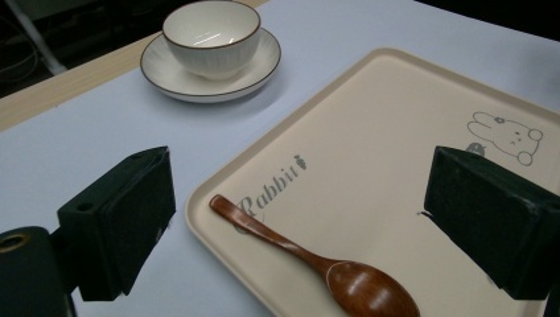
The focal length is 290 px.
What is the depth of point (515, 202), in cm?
6.4
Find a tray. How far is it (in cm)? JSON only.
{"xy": [328, 180], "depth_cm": 28.6}
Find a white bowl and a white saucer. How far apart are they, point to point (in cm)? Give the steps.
White bowl: at (210, 28), depth: about 37.7 cm
White saucer: at (180, 83), depth: about 36.8 cm
Difference in the image plane: about 8.4 cm
Depth difference = 37.7 - 36.8 = 0.9 cm
Total distance = sqrt(difference in the image plane^2 + depth difference^2) = sqrt(8.4^2 + 0.9^2) = 8.4 cm
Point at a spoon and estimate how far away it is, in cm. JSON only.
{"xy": [367, 293], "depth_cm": 19.9}
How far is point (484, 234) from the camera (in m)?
0.07
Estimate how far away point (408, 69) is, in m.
0.41
